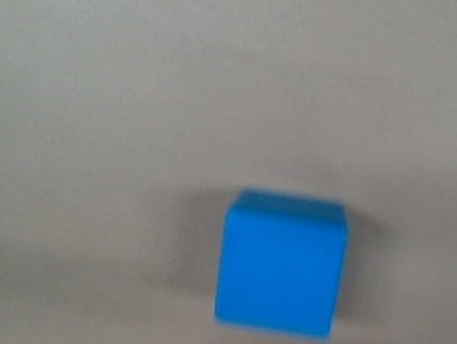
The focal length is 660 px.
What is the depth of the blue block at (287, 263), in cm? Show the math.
Physical size ≈ 4.9 cm
Endpoints: (221, 252), (340, 272)
Apparent size = √((340 - 221)² + (272 - 252)²) = 121 px
Distance = focal length · physical size / apparent size = 660 · 4.9 / 121 = 26.7 cm
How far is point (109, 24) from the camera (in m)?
0.288
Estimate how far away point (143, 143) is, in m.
0.303
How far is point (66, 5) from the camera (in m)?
0.286
